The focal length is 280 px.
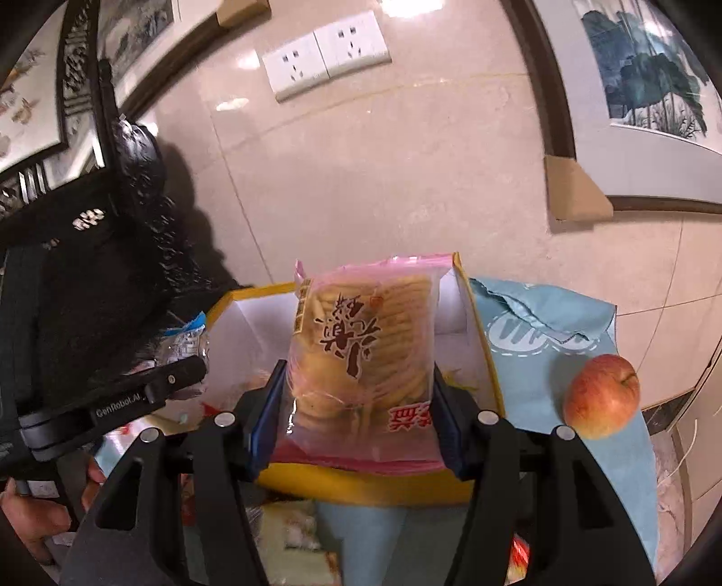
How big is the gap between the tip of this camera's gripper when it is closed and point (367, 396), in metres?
0.035

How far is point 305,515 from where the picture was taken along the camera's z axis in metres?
0.180

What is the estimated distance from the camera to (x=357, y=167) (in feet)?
1.152

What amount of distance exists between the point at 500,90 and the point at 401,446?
0.381 meters

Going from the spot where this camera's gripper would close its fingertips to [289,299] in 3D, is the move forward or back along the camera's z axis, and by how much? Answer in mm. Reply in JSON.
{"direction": "forward", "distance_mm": 234}

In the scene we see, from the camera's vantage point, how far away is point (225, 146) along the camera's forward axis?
1.217 ft

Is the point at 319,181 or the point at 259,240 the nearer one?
the point at 319,181

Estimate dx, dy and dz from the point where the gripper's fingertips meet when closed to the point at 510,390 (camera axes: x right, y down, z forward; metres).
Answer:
(0.163, 0.066, 0.125)

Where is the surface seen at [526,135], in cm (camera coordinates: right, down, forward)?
(21.5, -20.5, 26.3)

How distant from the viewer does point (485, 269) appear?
0.385 metres

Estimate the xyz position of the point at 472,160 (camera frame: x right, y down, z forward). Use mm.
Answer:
(147, -174, 305)

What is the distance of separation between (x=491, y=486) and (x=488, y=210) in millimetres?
362

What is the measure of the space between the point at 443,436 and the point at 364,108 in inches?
14.39

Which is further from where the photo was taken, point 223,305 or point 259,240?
point 259,240

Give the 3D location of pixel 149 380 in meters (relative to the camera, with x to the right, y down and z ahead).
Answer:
(-0.105, 0.043, 0.106)

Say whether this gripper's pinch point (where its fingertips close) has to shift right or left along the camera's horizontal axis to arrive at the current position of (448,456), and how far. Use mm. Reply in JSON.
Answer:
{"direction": "right", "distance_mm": 26}

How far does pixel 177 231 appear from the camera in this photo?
38.9cm

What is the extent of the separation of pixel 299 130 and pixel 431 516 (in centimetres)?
47.2

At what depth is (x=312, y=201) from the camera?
0.395 meters

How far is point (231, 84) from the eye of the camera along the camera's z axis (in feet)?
1.009

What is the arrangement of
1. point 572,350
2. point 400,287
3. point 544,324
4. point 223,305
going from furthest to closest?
1. point 223,305
2. point 544,324
3. point 572,350
4. point 400,287

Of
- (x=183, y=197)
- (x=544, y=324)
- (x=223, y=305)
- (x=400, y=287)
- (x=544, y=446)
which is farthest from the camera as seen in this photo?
(x=183, y=197)

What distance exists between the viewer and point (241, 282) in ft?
1.714

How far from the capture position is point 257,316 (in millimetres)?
395

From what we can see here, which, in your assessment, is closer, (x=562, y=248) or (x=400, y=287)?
(x=400, y=287)

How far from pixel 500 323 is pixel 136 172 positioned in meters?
0.645

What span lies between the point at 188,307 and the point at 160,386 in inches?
16.86
